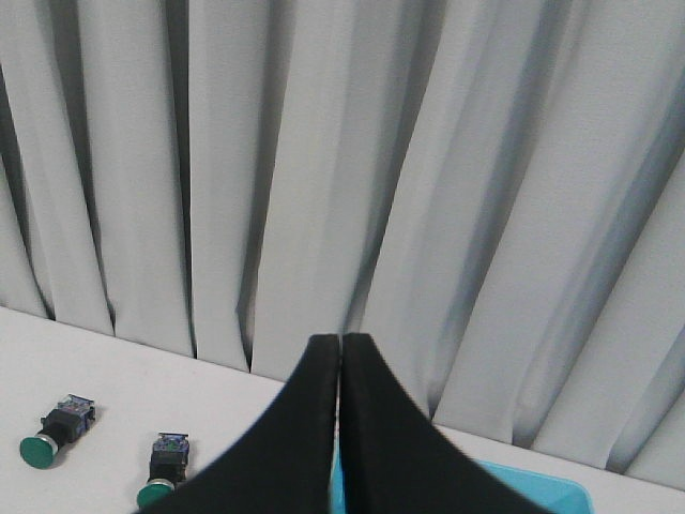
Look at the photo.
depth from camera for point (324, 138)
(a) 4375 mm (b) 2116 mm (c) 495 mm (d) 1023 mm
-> c
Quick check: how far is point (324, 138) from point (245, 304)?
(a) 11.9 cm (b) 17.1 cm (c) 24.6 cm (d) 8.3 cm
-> c
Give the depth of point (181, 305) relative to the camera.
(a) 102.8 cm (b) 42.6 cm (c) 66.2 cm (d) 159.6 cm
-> c
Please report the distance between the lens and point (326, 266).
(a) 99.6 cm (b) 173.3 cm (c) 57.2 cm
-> c
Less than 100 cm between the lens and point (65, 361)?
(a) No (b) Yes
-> b
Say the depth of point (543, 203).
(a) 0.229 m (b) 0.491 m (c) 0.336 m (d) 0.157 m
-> b
